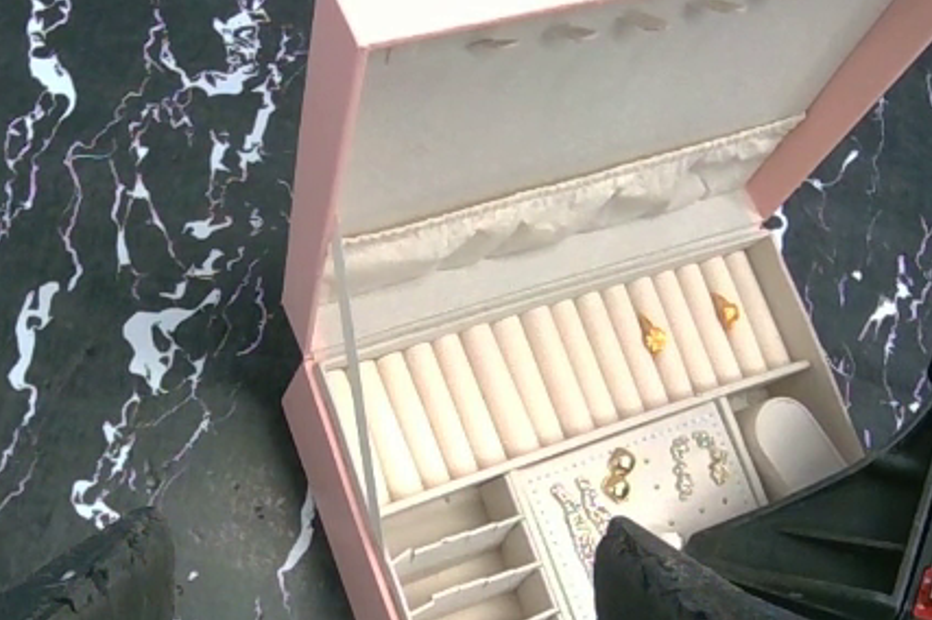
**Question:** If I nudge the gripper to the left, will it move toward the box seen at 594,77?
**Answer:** nope

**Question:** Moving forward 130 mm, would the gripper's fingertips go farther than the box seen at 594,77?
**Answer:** nope

